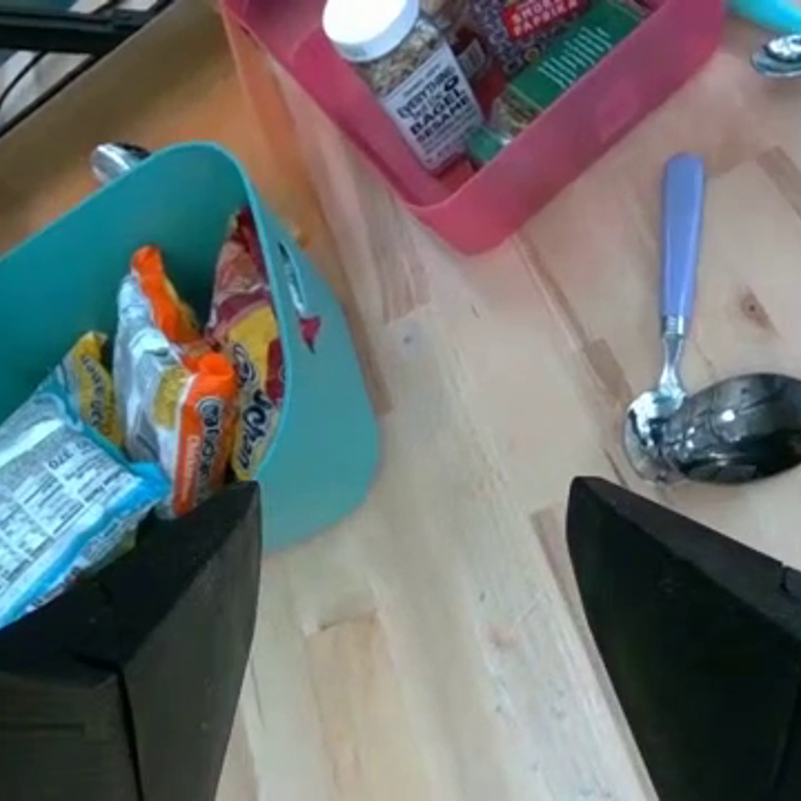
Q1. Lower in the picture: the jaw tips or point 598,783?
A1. point 598,783

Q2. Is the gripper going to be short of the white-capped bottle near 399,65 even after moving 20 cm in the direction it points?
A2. yep

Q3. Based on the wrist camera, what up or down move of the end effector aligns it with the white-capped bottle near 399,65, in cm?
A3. up: 8.2 cm

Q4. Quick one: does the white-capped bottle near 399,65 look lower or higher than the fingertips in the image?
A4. higher

